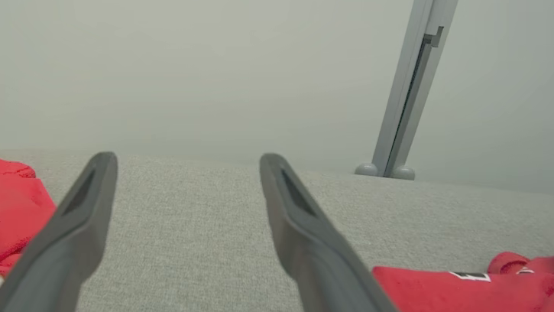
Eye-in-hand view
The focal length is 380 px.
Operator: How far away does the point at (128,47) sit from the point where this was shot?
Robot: 639mm
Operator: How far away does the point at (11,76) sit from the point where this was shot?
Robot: 648mm
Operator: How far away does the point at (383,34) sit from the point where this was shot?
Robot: 657mm
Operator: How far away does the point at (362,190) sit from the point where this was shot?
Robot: 427mm
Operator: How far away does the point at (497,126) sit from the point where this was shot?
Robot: 746mm
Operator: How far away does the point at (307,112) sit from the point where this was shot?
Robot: 713mm
